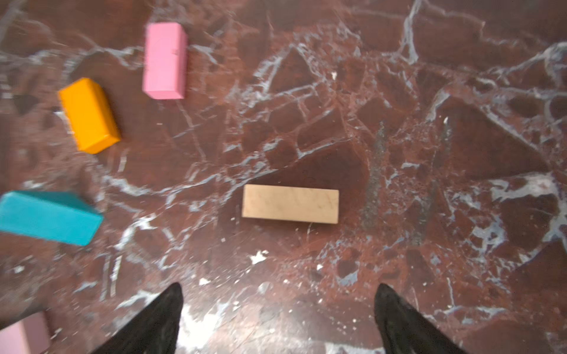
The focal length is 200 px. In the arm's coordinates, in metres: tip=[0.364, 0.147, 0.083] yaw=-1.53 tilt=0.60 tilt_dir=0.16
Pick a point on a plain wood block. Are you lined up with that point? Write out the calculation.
Plain wood block: pixel (268, 202)
Going straight down, the gripper lands at: (281, 254)
Offset right in the image ≈ -0.009 m
Offset up in the image ≈ 0.040 m
Image right, in the arm's axes = (cos(yaw), sin(yaw)) = (cos(-1.53), sin(-1.53)) = (0.041, -0.999)
Image up, in the arm's axes = (-sin(yaw), cos(yaw)) = (0.999, 0.041)
Move = offset right · image right + offset up · image up = -0.009 · (0.041, -0.999) + 0.040 · (0.999, 0.041) = (0.040, 0.011) m
Goal = tip + move = (0.364, 0.147) + (0.040, 0.011) = (0.404, 0.158) m
Distance to move = √(0.040² + 0.011²) = 0.041 m
Lined up (within 0.02 m)? 0.041 ≥ 0.02, so no
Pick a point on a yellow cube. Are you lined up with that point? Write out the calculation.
Yellow cube: pixel (83, 98)
Going straight down, the gripper lands at: (281, 254)
Offset right in the image ≈ -0.174 m
Offset up in the image ≈ 0.127 m
Image right, in the arm's axes = (cos(yaw), sin(yaw)) = (cos(-1.53), sin(-1.53)) = (0.041, -0.999)
Image up, in the arm's axes = (-sin(yaw), cos(yaw)) = (0.999, 0.041)
Move = offset right · image right + offset up · image up = -0.174 · (0.041, -0.999) + 0.127 · (0.999, 0.041) = (0.120, 0.179) m
Goal = tip + move = (0.364, 0.147) + (0.120, 0.179) = (0.484, 0.326) m
Distance to move = √(0.120² + 0.179²) = 0.216 m
Lined up (within 0.02 m)? 0.216 ≥ 0.02, so no
